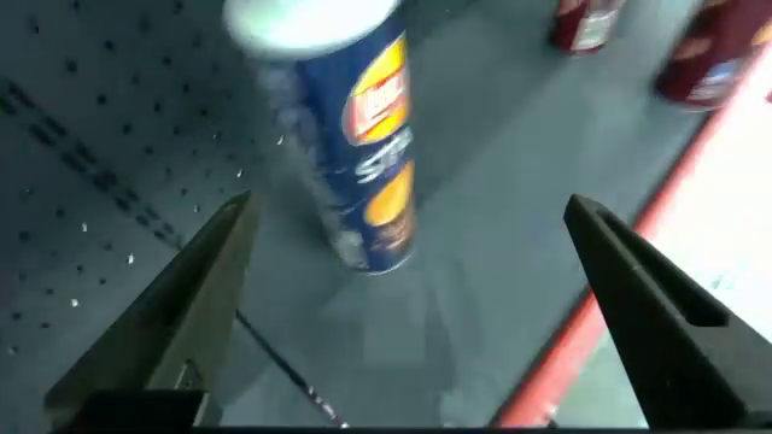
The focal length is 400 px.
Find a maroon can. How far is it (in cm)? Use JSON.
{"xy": [730, 25], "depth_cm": 30.4}
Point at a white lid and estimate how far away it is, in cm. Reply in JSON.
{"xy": [298, 29], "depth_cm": 14.6}
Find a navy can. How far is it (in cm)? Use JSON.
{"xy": [335, 84], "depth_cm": 16.4}
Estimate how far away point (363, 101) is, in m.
0.176
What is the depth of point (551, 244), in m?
0.309
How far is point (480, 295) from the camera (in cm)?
29.4
